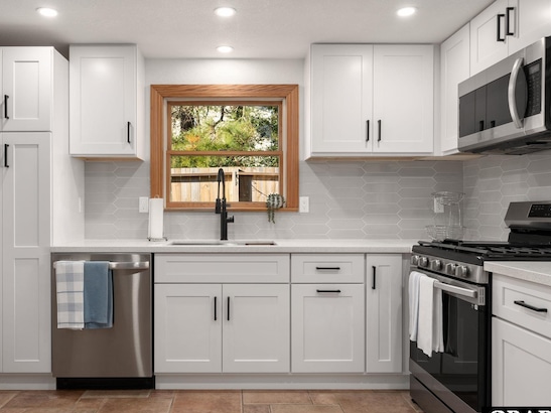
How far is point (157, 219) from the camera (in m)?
3.510
